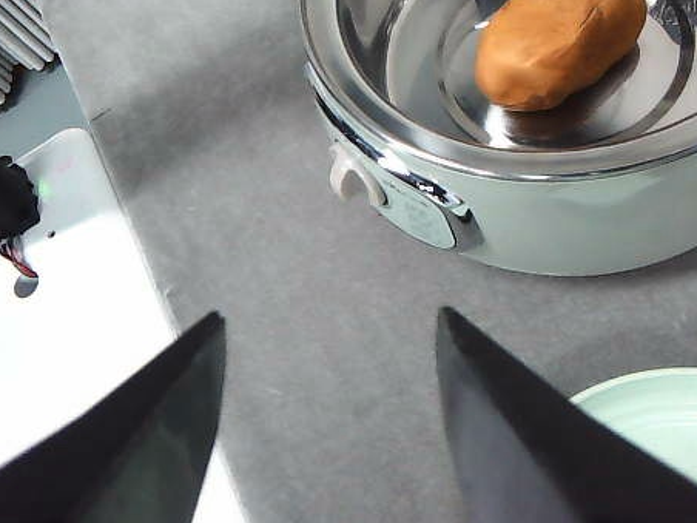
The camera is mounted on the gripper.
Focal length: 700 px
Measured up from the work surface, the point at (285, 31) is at 0.0 cm.
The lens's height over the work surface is 38.4 cm.
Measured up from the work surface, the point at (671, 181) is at 11.9 cm.
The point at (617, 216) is 9.9 cm above the work surface.
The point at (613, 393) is 2.4 cm above the work surface.
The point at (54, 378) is 0.0 cm above the work surface.
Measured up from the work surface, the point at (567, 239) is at 8.0 cm.
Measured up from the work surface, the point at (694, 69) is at 3.8 cm.
